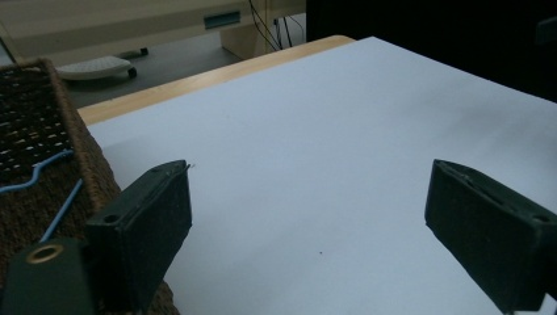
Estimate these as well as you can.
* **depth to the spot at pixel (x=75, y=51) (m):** 1.152
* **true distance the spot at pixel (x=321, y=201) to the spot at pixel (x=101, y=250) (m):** 0.261
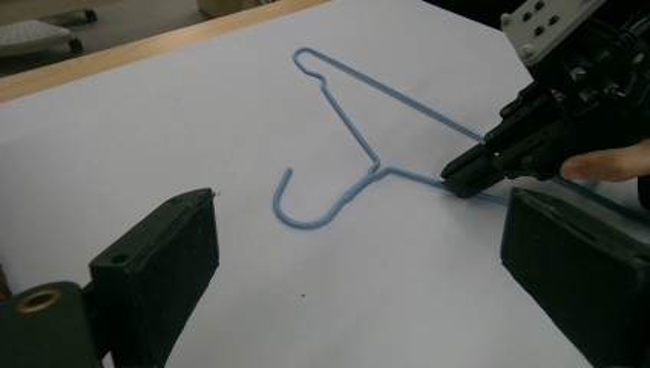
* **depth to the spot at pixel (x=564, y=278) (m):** 0.072
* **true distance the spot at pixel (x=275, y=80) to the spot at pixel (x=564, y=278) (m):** 0.344
